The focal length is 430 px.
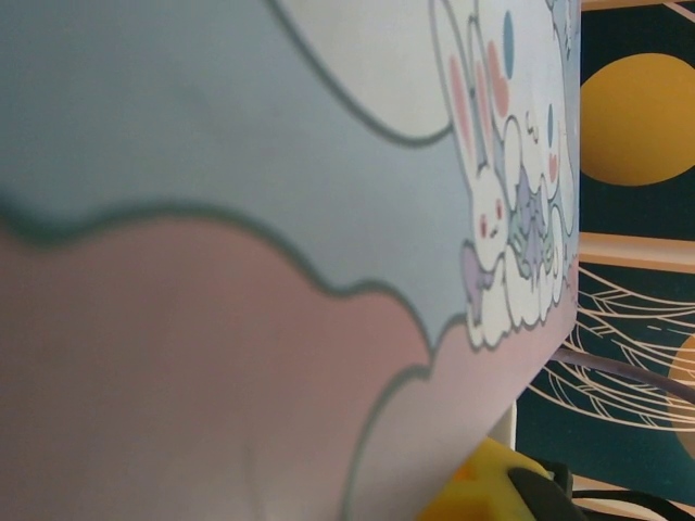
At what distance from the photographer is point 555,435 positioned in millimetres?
624

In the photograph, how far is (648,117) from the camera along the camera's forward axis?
57.1cm

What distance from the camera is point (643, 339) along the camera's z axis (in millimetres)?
580

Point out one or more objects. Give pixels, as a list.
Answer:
- box (272, 217)

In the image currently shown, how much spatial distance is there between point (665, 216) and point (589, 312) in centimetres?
15.9

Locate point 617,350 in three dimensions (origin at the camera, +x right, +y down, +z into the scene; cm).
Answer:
(37.8, 12.1, 59.1)

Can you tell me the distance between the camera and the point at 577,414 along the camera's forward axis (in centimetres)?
61.3

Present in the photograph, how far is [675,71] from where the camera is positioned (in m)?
0.559

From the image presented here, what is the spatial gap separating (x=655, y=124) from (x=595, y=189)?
0.108 metres

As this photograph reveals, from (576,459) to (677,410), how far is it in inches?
5.81

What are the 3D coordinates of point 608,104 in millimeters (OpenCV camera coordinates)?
(364, -219, 588)

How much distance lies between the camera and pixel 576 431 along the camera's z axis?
0.614 metres

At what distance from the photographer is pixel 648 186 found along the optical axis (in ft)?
1.881

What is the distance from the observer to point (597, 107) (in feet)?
1.947

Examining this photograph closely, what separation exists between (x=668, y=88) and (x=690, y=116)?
0.046 metres
